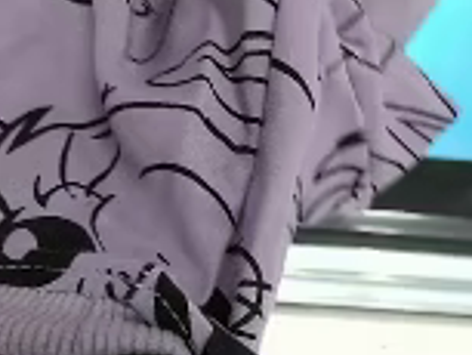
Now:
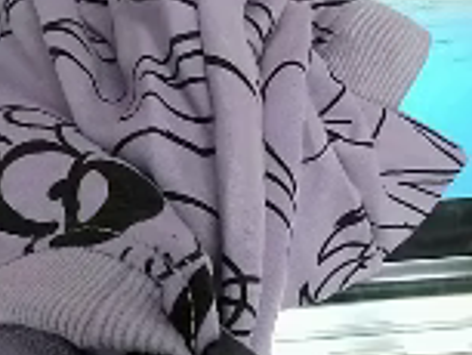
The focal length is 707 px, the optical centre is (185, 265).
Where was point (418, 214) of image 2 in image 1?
[409, 155]
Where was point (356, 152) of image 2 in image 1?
[365, 75]
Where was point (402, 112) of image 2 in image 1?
[408, 55]
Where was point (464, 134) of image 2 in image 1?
[462, 88]
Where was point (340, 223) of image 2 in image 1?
[341, 145]
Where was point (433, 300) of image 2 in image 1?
[411, 254]
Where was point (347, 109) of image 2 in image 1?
[362, 32]
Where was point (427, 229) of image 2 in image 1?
[414, 180]
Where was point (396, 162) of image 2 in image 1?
[398, 96]
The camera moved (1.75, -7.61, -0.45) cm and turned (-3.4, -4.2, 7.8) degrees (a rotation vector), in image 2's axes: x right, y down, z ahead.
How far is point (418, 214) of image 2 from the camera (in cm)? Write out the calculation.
Match in image 1: (409, 155)
Lens distortion: small
Corrected for the turn = (409, 155) rotated by (3.4, 4.2, -7.8) degrees = (450, 74)
Disparity in y = 74 - 214 = -140 px
Pixels from centre = 74 - 265 = -191 px
Depth = (focal length · move down - pixels from centre · move ahead) / disparity = (707 · (-7.61) - (-191) · (-0.45)) / (-140) = (-5380.27 - 85.95) / (-140) = -5466.22 / (-140) = 39.0 cm
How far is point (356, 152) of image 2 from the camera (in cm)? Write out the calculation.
Match in image 1: (365, 75)
Lens distortion: small
Corrected for the turn = (365, 75) rotated by (3.4, 4.2, -7.8) degrees = (393, -3)
Disparity in y = -3 - 152 = -155 px
Pixels from centre = -3 - 265 = -268 px
Depth = (focal length · move down - pixels from centre · move ahead) / disparity = (707 · (-7.61) - (-268) · (-0.45)) / (-155) = (-5380.27 - 120.6) / (-155) = -5500.87 / (-155) = 35.5 cm
